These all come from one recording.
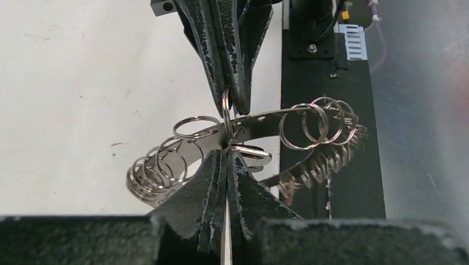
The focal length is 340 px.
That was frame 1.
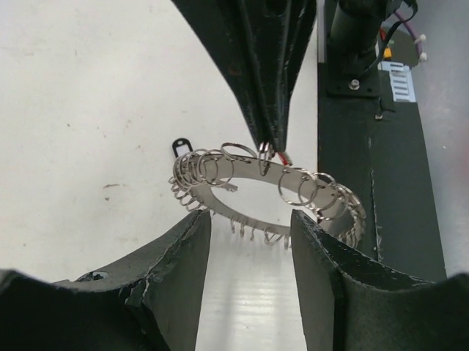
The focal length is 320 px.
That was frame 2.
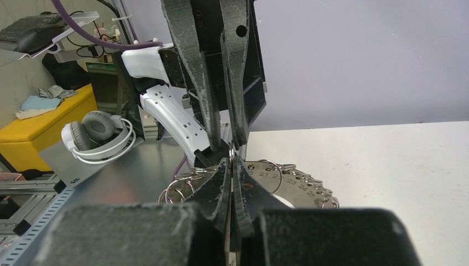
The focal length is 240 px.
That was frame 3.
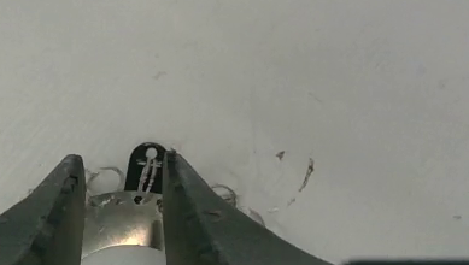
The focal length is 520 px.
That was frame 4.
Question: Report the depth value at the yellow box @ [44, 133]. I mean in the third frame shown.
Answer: About 2008 mm from the camera.

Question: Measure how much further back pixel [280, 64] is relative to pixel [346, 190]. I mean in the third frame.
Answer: Depth difference is 155 mm.

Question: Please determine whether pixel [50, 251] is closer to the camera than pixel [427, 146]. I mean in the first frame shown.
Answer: yes

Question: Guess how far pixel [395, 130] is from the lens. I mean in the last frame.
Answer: Approximately 290 mm.

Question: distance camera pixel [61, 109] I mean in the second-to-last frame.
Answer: Pixel [61, 109] sits about 2188 mm away.

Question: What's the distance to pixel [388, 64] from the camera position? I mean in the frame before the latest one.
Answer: It's 640 mm away.

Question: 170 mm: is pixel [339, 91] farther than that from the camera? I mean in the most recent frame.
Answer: yes

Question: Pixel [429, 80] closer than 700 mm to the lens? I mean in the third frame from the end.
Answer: yes

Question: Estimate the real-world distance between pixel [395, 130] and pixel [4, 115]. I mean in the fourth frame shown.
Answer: Close to 214 mm.

